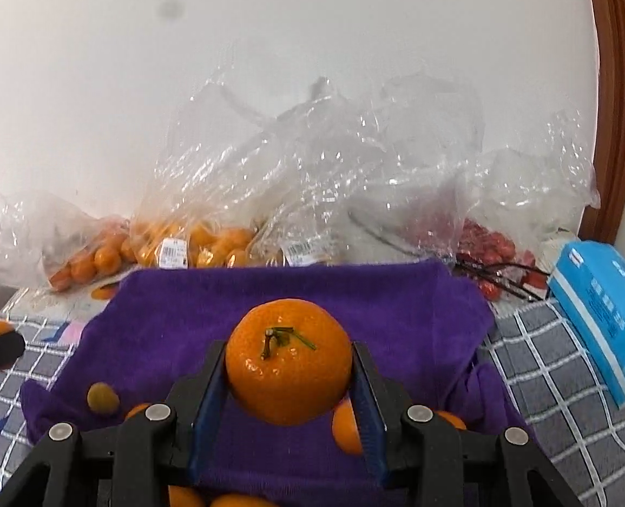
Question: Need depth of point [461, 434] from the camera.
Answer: About 7.0 cm.

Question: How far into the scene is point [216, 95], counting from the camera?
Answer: About 29.7 cm.

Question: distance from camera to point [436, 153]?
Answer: About 25.2 cm.

